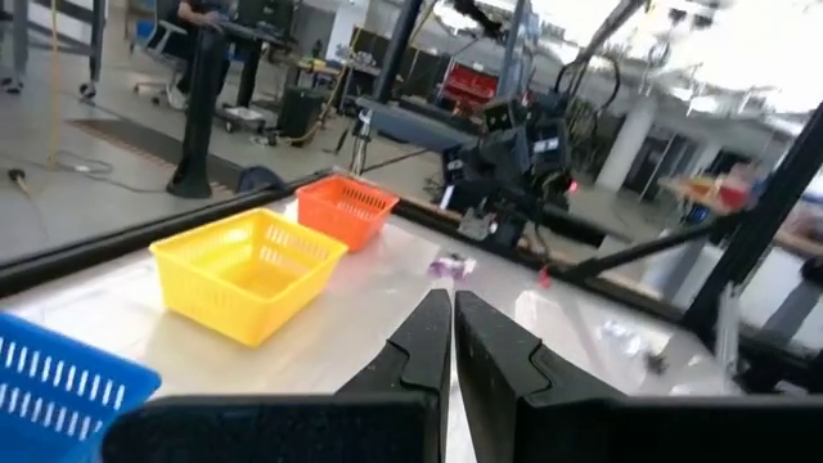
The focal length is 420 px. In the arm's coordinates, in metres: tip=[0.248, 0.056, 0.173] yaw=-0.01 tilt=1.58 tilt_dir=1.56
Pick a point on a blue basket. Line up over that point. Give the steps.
Blue basket: at (70, 386)
Spot straight below the gripper: below the picture
Error right in the picture ≈ -0.153 m
Error up in the picture ≈ 0.080 m
Picture right, in the arm's axes = (cos(yaw), sin(yaw)) = (cos(-0.01), sin(-0.01)) = (1.000, -0.010)
Picture up, in the arm's axes = (-sin(yaw), cos(yaw)) = (0.010, 1.000)
Move = error right × picture right + error up × picture up = -0.153 × (1.000, -0.010) + 0.080 × (0.010, 1.000) = (-0.152, 0.082) m
Target = tip + move = (0.248, 0.056) + (-0.152, 0.082) = (0.096, 0.138) m
Distance to move = √((-0.152)² + 0.082²) = 0.173 m
Already lined up (within 0.02 m)? 0.173 ≥ 0.02, so no
